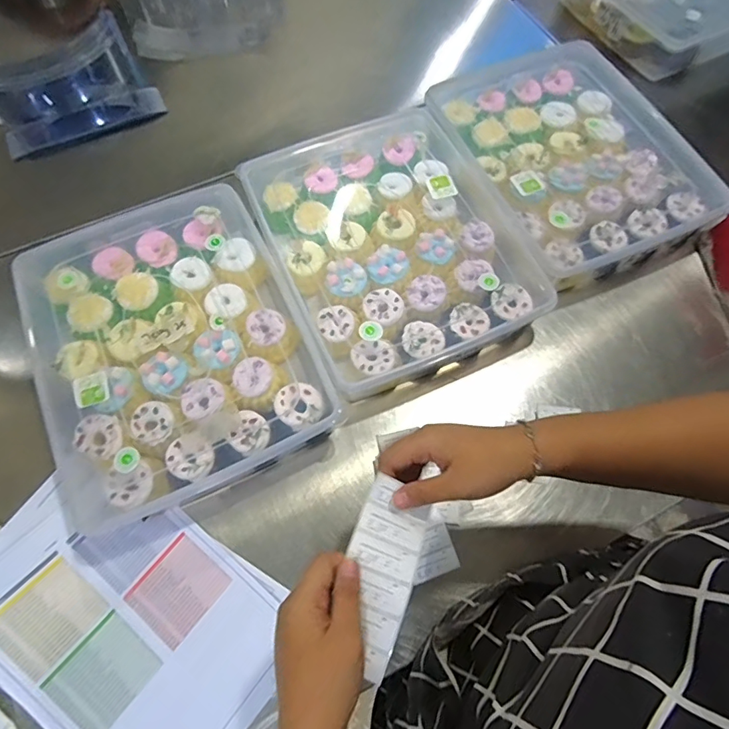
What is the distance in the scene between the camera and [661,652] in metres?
0.186

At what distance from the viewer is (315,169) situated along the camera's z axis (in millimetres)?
660

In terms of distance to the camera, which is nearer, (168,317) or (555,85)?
(168,317)

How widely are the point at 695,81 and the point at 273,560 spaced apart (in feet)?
3.467

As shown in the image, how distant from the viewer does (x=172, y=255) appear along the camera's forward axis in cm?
61.3

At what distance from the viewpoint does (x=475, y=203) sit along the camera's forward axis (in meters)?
0.644

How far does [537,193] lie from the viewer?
635 millimetres

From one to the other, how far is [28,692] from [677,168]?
95.7cm

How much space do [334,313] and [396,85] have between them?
1.795 ft

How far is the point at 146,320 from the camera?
58.5 cm

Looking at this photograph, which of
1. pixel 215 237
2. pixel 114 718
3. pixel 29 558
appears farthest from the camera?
pixel 215 237

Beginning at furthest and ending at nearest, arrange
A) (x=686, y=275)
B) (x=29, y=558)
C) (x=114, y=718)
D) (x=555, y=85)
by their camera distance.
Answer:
(x=555, y=85) > (x=686, y=275) > (x=29, y=558) > (x=114, y=718)

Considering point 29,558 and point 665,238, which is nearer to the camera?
point 29,558

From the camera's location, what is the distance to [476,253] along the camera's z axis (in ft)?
1.993

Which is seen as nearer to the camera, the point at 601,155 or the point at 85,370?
the point at 85,370

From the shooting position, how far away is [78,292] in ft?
1.946

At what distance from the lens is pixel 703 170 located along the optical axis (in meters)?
0.639

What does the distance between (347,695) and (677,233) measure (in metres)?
0.643

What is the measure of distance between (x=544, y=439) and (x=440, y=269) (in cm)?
30.4

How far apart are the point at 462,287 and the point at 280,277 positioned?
222 mm

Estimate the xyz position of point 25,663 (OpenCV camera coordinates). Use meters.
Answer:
(-0.324, 0.285, 0.456)

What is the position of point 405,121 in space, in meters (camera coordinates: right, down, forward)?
(0.060, -0.348, 0.686)

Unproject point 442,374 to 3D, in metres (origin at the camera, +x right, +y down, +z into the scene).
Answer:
(0.098, 0.013, 0.601)
